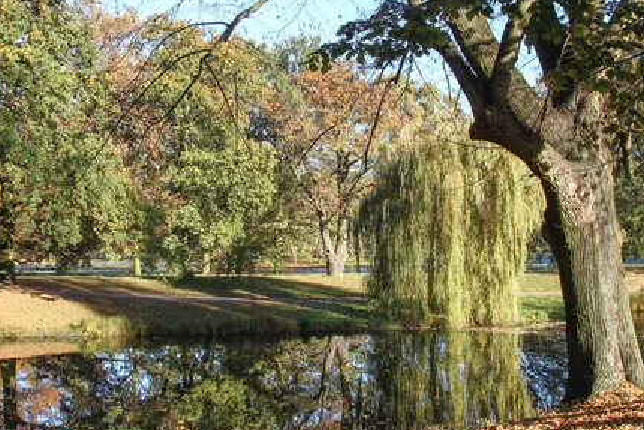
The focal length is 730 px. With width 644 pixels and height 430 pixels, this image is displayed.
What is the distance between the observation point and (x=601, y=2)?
5508 millimetres

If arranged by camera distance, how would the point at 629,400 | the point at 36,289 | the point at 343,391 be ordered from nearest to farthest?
the point at 629,400 < the point at 343,391 < the point at 36,289

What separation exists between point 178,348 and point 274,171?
480 inches

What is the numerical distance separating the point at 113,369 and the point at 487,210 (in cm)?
981

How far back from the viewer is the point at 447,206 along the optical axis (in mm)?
19112

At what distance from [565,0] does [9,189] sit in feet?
53.7

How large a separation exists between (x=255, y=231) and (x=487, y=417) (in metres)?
19.2

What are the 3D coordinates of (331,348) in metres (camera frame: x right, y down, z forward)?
(0.24, 3.25, 17.98)

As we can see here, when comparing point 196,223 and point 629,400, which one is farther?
point 196,223

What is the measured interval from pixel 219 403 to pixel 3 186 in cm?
950

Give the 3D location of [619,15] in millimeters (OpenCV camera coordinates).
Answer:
(1867, -1252, 4603)

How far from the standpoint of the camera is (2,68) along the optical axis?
1749 cm

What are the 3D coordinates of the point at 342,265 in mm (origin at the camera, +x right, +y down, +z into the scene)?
(922, 2328, 33663)

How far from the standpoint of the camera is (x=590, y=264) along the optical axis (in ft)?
19.7

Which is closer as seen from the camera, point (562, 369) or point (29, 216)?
point (562, 369)

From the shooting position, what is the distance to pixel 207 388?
1346 centimetres

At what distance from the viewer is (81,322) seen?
2005 cm

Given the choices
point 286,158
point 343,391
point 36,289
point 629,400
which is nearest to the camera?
point 629,400

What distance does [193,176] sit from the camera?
26508 millimetres

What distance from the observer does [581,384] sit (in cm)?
626

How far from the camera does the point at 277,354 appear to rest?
17.3 meters

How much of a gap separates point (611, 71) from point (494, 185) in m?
13.9

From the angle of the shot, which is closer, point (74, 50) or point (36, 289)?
point (74, 50)
